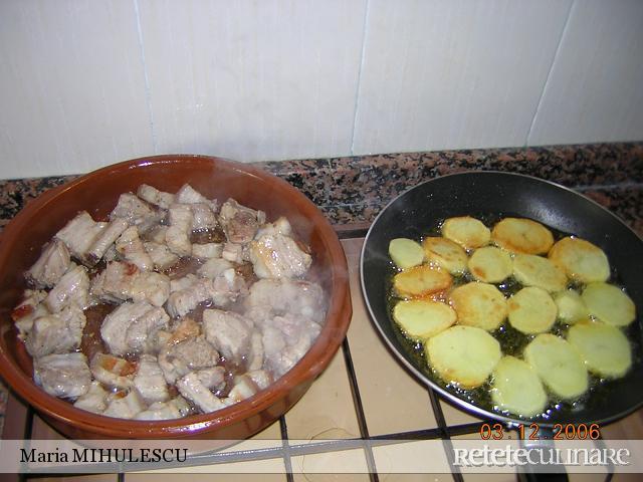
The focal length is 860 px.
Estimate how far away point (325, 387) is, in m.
0.75
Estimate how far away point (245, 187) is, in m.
0.78
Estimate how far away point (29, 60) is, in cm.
70.8
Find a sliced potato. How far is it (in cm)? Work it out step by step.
Pixel: (463, 354)
Opposite edges: (426, 350), (499, 358)
Span in the image = sqrt((499 - 426)**2 + (358 - 350)**2) = 73 px
Actual span ~ 6.3 cm
Distance from the camera = focal length * actual span / span in the image = 860 * 6.3 / 73 = 74.2 cm
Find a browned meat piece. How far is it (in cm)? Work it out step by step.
Pixel: (131, 284)
Opposite edges: (92, 280), (169, 288)
Span in the image = sqrt((169 - 92)**2 + (288 - 280)**2) = 77 px
Actual span ~ 6.5 cm
Distance from the camera = focal length * actual span / span in the image = 860 * 6.5 / 77 = 72.6 cm
